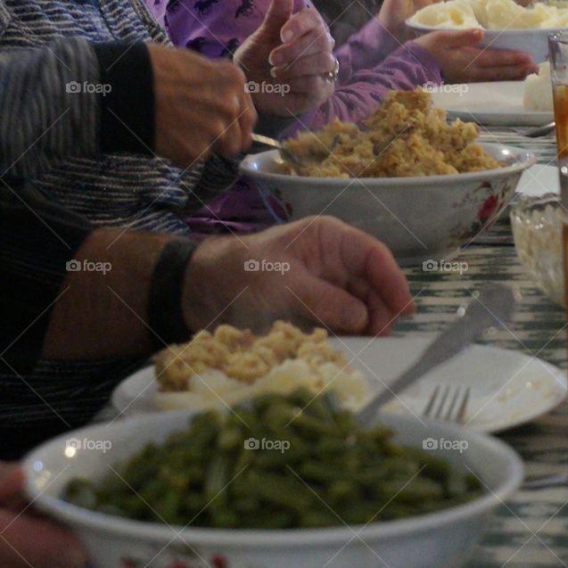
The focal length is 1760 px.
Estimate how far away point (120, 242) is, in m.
1.260
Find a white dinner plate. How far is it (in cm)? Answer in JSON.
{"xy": [392, 355], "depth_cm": 108.8}
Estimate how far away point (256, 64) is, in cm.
180.0
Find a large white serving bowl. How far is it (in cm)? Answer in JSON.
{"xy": [399, 202], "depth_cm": 132.0}
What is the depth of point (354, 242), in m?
1.183
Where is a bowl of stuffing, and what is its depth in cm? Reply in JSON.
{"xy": [396, 176], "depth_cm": 134.0}
